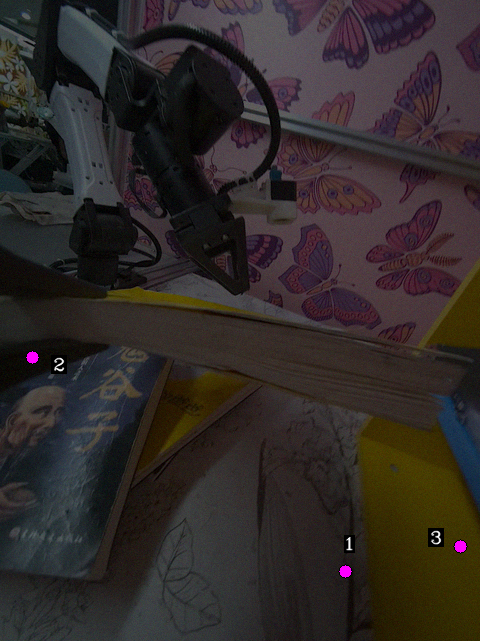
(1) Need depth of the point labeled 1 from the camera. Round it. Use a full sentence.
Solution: Looking through the camera, the point labeled 1 is about 23 cm away.
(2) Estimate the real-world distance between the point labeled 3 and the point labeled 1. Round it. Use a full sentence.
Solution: The point labeled 1 lies at a distance from the point labeled 3 of about 12 cm.
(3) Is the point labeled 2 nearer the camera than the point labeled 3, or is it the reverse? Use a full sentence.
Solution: Of the two, the point labeled 2 and the point labeled 3, the one nearest the camera is the point labeled 2.
